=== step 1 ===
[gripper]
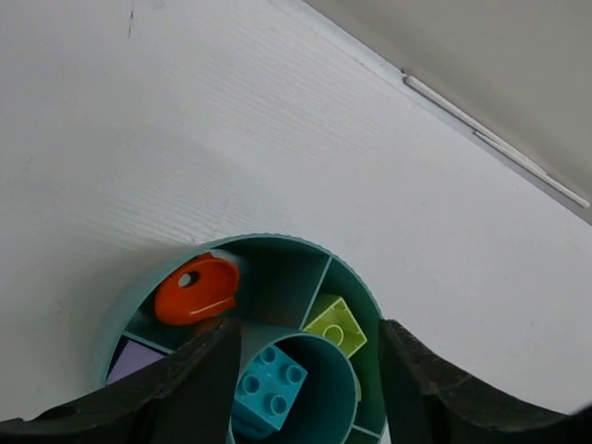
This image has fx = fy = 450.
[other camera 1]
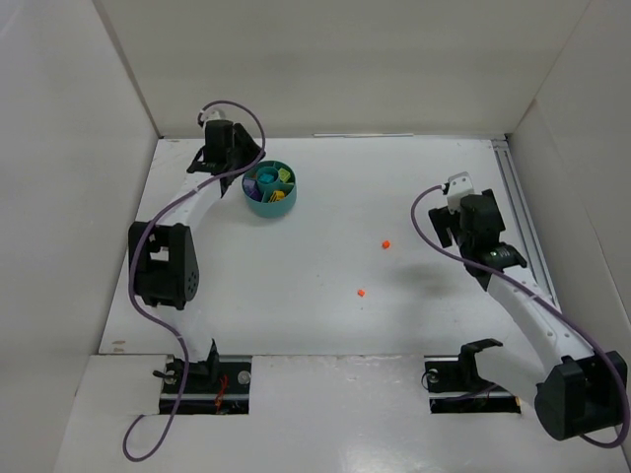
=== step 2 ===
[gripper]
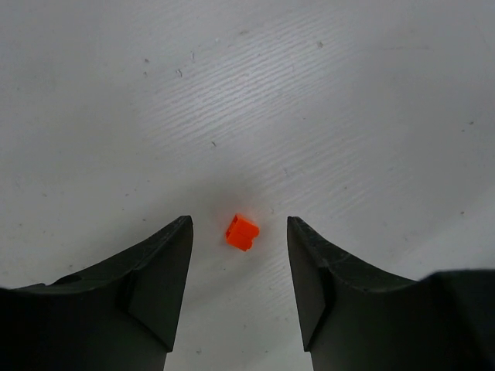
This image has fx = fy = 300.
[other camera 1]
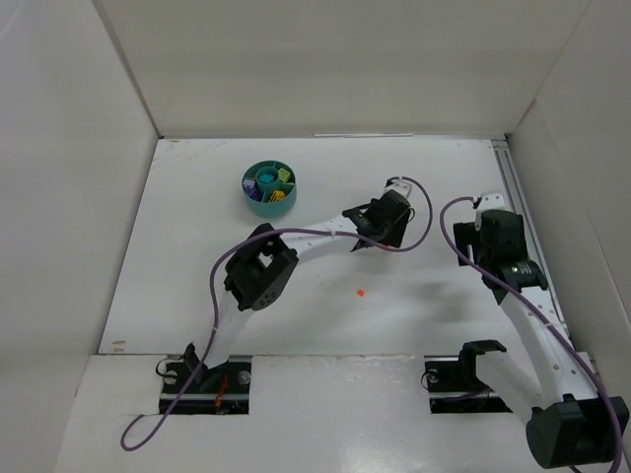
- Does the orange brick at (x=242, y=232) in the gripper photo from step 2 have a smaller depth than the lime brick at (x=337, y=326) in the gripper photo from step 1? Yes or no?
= Yes
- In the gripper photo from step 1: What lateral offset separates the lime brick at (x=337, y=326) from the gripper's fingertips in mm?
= 14 to the right
